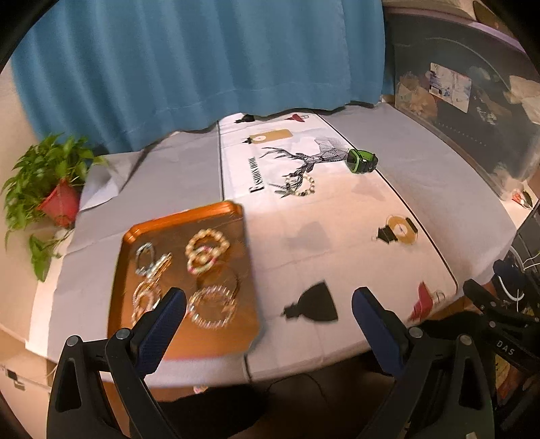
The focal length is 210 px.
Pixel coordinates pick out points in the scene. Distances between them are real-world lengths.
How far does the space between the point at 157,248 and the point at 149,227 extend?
0.062 meters

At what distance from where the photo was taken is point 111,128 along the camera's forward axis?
47.7cm

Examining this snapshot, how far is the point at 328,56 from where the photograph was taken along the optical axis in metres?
0.421

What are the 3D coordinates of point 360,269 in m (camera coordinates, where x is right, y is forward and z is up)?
(0.126, 0.263, -0.056)

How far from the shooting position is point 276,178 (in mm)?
406

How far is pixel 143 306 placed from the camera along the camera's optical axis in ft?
0.875

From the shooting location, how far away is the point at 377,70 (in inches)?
18.61

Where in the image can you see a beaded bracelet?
(302,187)

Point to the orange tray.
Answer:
(189, 216)

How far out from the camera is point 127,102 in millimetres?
427

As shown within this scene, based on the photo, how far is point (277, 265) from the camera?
287mm

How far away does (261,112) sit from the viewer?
563 mm

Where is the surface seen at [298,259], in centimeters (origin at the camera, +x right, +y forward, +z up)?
(4.1, 28.8, -4.3)

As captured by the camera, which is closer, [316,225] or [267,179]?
[316,225]

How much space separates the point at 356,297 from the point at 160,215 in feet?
1.323

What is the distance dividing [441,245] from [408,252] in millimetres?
77

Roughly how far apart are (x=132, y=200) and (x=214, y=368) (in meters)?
0.443

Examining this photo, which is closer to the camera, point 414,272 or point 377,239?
point 414,272

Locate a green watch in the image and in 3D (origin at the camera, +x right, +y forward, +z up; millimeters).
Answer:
(363, 161), at (185, 362, 132)

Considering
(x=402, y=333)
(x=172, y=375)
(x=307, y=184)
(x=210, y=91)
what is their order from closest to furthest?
(x=402, y=333)
(x=172, y=375)
(x=307, y=184)
(x=210, y=91)
